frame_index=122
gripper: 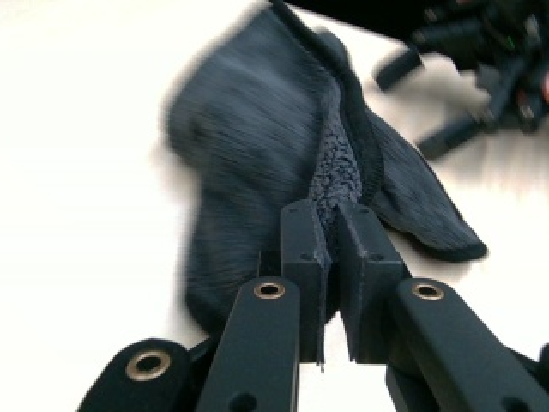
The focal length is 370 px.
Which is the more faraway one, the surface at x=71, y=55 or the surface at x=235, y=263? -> The surface at x=71, y=55.
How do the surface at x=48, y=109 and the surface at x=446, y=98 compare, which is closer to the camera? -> The surface at x=48, y=109.
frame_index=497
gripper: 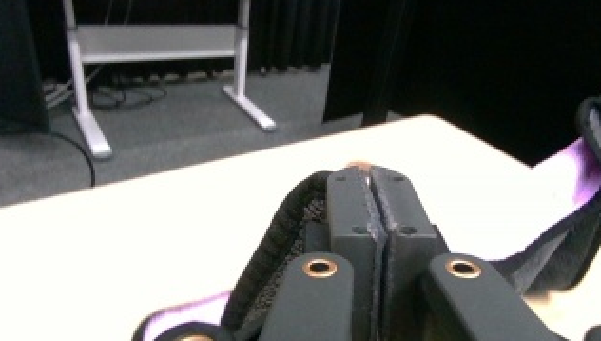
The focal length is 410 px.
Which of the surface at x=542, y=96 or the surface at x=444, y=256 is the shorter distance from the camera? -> The surface at x=444, y=256.
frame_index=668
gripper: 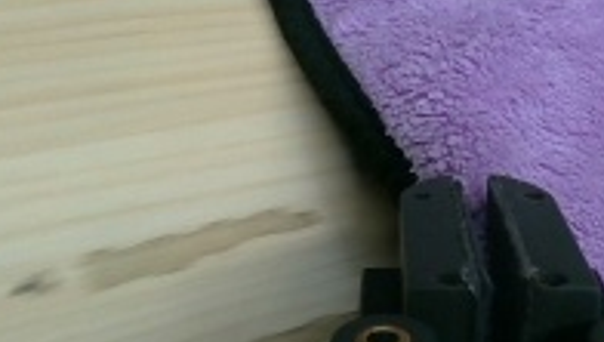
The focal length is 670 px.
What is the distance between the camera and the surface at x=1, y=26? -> 16.4 cm.
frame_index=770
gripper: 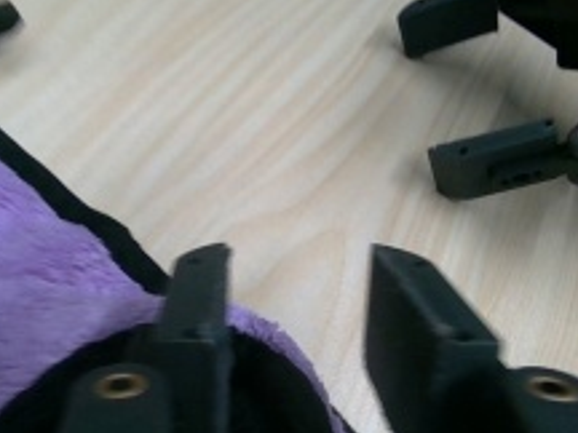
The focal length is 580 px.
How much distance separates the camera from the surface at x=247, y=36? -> 23.5 cm.
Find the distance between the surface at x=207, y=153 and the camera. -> 18.8 cm.
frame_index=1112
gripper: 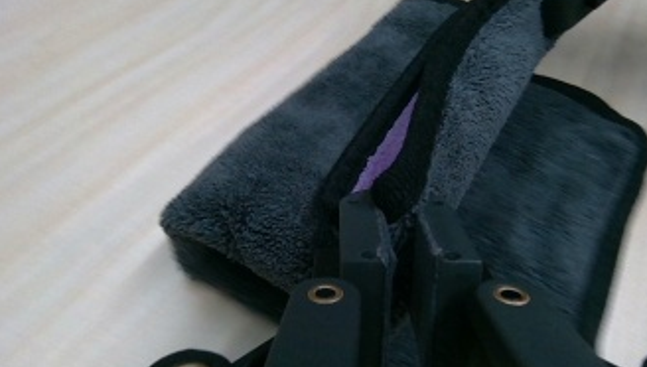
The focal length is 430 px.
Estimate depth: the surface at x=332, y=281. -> 7.4 cm.
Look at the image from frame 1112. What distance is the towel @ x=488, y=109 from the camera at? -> 15.1 cm.
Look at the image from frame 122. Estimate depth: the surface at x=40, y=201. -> 21.8 cm.
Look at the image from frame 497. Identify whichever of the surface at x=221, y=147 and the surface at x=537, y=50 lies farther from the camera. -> The surface at x=221, y=147.
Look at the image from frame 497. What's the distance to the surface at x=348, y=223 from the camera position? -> 7.8 cm.
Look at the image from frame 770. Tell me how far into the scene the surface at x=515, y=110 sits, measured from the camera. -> 28.1 cm.
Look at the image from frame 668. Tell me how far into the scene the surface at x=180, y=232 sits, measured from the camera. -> 14.1 cm.
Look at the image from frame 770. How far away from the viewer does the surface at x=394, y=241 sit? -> 19.8 cm.
